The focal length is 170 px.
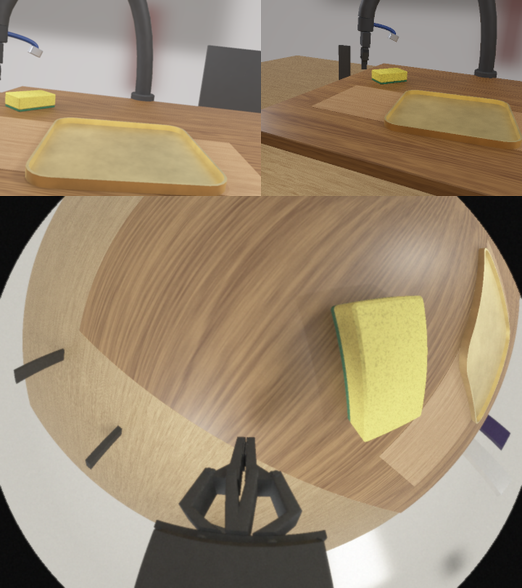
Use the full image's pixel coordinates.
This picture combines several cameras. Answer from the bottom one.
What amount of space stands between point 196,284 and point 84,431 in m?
2.795

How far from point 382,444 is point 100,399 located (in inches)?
81.62

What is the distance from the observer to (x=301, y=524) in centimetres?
208.0

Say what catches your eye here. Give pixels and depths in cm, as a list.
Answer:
- sponge (382,361): 9.3 cm

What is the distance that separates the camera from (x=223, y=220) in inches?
3.32

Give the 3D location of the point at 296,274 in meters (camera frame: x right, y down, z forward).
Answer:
(0.026, -0.086, 0.105)

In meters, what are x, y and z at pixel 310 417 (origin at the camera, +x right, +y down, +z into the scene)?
(0.045, 0.024, 0.154)

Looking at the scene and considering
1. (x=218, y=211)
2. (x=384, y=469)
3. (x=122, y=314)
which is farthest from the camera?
(x=384, y=469)

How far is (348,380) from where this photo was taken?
12.7 centimetres

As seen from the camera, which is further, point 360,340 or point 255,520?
point 255,520

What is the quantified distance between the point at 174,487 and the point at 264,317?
2246 millimetres

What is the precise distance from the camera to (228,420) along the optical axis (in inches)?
6.12

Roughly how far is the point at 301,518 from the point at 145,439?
2.276 m

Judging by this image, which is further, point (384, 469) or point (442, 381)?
point (384, 469)

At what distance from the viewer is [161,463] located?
152.0cm

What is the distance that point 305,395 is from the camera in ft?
0.474

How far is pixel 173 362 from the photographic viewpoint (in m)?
0.133

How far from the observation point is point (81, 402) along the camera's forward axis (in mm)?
1235
